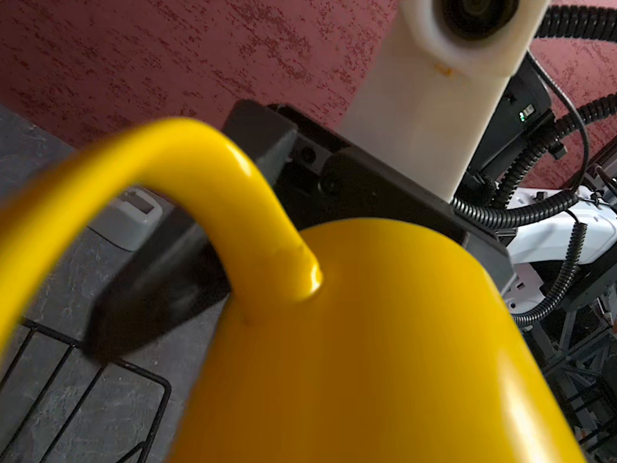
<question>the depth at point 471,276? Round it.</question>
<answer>8 cm</answer>
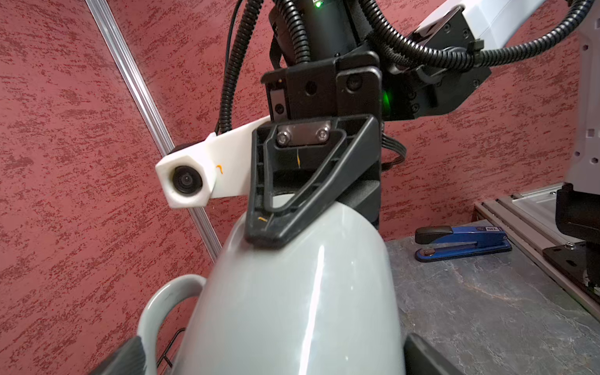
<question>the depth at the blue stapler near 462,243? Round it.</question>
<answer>54 cm</answer>
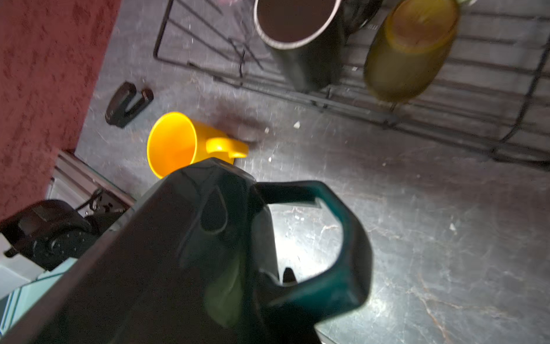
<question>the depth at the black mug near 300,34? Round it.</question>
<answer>17 cm</answer>
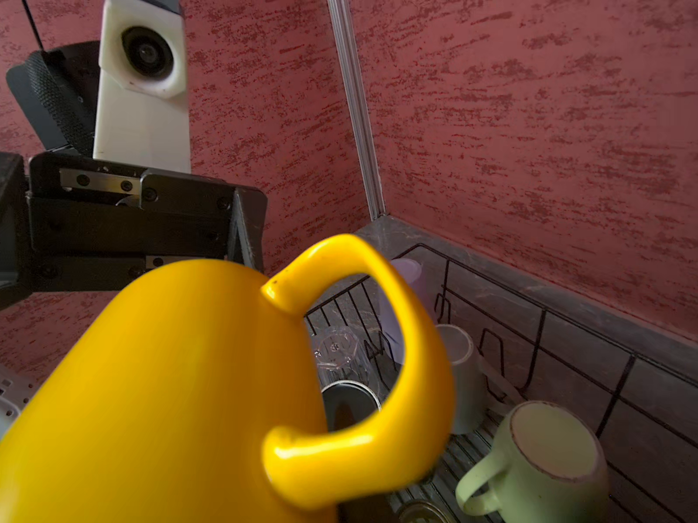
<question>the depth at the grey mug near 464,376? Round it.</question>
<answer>32 cm</answer>
